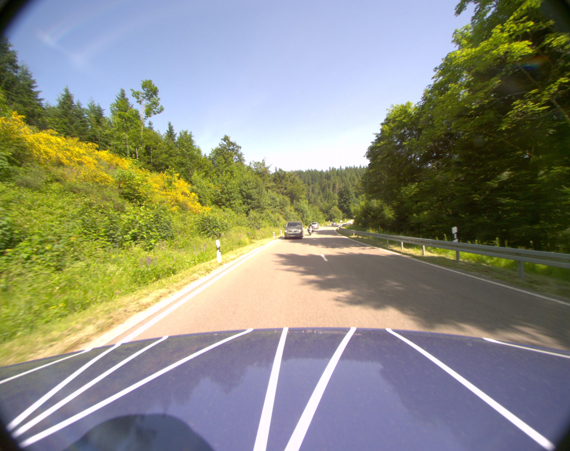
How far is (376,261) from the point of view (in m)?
8.85

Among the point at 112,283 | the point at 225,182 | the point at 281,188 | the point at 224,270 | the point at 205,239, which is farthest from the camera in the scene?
the point at 281,188

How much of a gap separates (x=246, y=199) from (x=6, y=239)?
33.4 metres

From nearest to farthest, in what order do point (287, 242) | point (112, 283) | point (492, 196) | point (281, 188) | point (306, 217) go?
point (112, 283), point (492, 196), point (287, 242), point (306, 217), point (281, 188)

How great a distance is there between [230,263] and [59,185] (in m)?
11.9

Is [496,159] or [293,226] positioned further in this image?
[293,226]

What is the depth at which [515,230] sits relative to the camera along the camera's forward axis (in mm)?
9903

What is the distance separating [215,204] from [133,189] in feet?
60.6

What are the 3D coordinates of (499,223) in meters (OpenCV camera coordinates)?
(11.10, -0.21, 10.40)

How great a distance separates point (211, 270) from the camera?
7.28m

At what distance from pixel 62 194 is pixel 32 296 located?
10890 millimetres

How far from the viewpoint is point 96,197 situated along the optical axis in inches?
478

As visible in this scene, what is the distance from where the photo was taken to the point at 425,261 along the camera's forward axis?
27.8 feet

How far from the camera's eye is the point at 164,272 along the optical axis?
7.16 metres

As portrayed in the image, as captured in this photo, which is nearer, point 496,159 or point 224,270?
point 224,270

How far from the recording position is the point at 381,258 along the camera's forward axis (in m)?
9.35

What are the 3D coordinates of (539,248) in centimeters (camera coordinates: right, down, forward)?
(1412, 114, 1118)

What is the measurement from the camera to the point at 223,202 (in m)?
35.6

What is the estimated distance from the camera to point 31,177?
1060 cm

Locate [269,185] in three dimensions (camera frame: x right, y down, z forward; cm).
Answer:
(-515, -1302, 6213)

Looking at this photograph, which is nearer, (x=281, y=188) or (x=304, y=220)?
(x=304, y=220)

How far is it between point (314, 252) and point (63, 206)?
1363 centimetres

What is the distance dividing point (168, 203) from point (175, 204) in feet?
2.40
